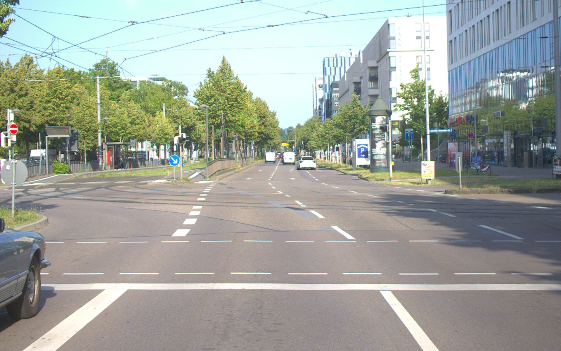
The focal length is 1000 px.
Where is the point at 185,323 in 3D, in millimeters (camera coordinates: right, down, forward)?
(-838, 1362, 9060)

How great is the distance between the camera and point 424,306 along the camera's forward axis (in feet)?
33.8

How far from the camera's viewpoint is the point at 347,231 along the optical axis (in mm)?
19169

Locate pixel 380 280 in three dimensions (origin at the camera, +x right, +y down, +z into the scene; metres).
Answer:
(1.24, 1.32, 12.26)

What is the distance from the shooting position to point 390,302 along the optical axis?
34.4 feet

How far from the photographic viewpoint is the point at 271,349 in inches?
311

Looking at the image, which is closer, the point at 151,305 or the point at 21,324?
the point at 21,324

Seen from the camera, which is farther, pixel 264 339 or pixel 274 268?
pixel 274 268

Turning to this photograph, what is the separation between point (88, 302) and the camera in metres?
10.4

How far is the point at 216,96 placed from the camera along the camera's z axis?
7339 cm

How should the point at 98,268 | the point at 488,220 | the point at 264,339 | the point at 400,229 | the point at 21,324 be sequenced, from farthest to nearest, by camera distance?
1. the point at 488,220
2. the point at 400,229
3. the point at 98,268
4. the point at 21,324
5. the point at 264,339

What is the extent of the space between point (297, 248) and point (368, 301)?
573 centimetres

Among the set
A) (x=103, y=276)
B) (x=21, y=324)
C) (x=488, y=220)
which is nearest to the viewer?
(x=21, y=324)

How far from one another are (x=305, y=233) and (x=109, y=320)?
9.66 meters

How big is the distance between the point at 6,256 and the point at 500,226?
1377 centimetres

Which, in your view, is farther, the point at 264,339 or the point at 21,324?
the point at 21,324

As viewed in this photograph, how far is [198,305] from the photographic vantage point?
32.8ft

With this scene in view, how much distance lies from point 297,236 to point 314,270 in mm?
5016

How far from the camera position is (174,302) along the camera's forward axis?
34.4 feet

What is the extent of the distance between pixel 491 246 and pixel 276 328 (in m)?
8.47

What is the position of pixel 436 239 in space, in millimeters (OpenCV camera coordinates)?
(2780, 1182, 17677)

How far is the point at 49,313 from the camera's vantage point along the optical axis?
9.62 meters

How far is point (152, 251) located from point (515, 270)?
5.57 metres
